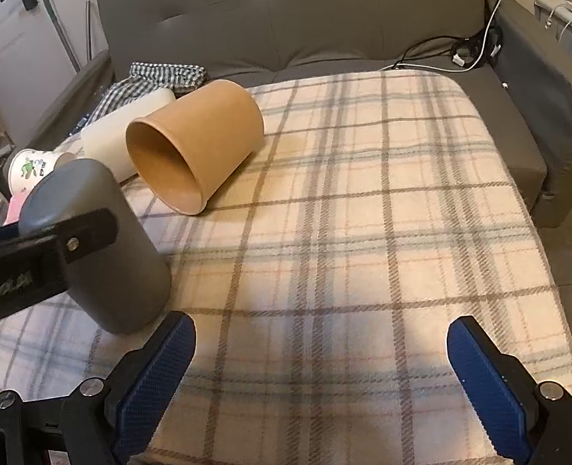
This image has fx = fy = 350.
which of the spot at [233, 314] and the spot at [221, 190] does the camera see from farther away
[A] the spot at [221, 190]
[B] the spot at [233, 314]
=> A
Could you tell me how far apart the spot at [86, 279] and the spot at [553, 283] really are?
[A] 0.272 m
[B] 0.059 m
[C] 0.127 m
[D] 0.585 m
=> A
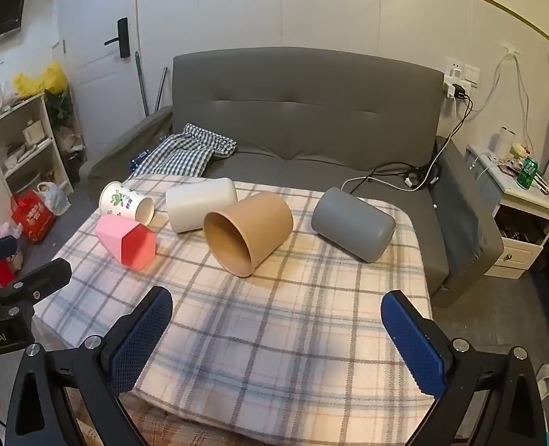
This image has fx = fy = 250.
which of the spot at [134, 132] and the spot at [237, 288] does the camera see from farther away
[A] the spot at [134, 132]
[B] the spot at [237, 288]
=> A
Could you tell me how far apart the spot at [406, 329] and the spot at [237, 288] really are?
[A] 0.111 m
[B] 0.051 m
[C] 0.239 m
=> C
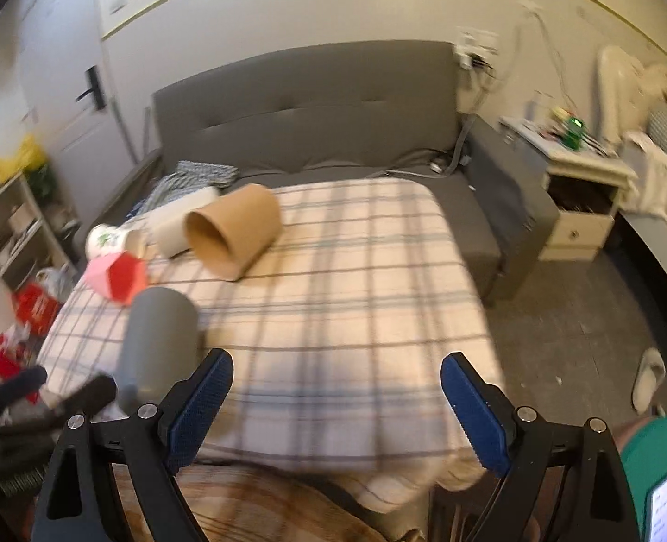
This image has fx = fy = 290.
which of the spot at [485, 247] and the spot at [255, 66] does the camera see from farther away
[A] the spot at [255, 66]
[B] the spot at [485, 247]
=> A
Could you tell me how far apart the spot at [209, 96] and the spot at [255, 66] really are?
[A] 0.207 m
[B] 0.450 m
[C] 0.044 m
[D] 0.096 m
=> A
